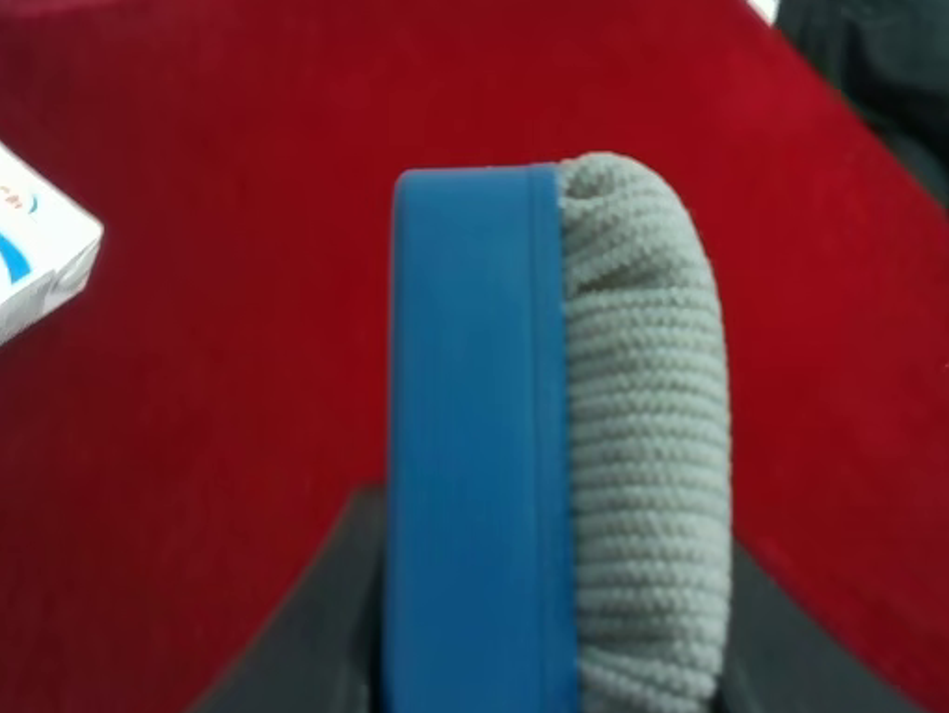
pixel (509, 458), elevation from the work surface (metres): 0.308
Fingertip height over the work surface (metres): 0.277
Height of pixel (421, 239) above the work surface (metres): 0.309
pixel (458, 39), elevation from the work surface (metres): 0.000
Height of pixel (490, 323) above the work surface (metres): 0.311
